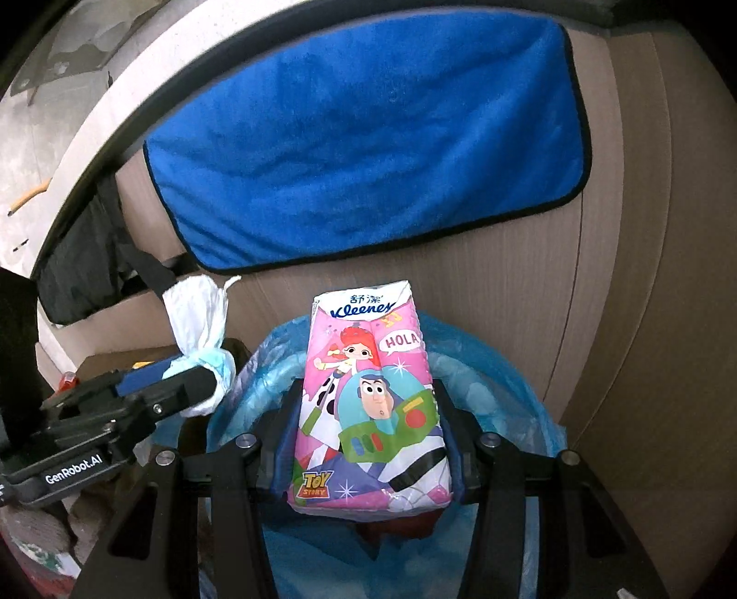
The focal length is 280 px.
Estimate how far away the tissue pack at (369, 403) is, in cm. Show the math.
Physical span ≈ 4.9 cm
Endpoints: (299, 414), (433, 394)
Span in the image = sqrt((433 - 299)^2 + (414 - 394)^2) = 135 px
Depth = focal length * physical span / span in the image = 280 * 4.9 / 135 = 10.2 cm
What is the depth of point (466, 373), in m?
0.195
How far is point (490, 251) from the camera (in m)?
0.212
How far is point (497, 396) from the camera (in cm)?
17.2
